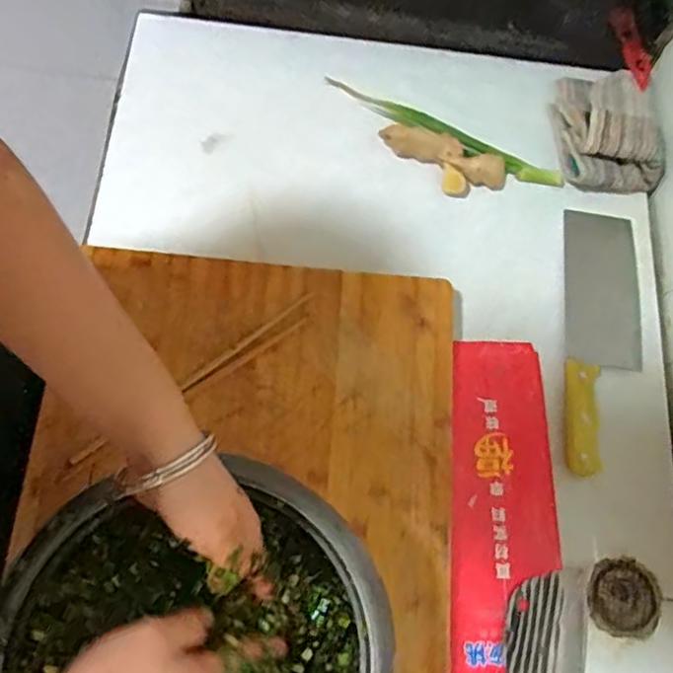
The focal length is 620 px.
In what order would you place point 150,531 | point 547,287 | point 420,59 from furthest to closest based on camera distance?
1. point 420,59
2. point 547,287
3. point 150,531

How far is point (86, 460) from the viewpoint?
21.08 inches

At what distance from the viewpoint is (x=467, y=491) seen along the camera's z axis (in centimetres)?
58.2

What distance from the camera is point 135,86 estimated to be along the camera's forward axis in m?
0.693

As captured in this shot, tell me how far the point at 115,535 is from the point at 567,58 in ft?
2.350

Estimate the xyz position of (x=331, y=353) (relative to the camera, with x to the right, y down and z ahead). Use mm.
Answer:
(-5, 16, 586)

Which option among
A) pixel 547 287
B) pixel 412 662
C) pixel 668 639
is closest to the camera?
pixel 412 662

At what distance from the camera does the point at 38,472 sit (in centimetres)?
52.8

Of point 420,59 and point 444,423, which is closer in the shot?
point 444,423

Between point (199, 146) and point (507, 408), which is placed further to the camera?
point (199, 146)

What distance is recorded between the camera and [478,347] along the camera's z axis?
24.38 inches

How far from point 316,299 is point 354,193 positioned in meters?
0.150

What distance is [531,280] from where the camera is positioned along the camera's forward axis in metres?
0.656

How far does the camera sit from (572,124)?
691 mm

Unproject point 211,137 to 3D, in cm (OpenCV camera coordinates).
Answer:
(-13.9, -22.2, 68.7)

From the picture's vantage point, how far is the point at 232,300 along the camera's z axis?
59.0cm

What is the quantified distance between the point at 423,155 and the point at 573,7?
259 millimetres

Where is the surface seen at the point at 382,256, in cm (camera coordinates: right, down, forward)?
(4.9, -8.6, 65.9)

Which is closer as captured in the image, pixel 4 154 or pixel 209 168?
pixel 4 154

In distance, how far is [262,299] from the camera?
591mm

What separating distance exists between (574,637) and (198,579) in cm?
35.0

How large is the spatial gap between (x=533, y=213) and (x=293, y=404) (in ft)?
1.147

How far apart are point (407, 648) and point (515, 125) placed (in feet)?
1.816
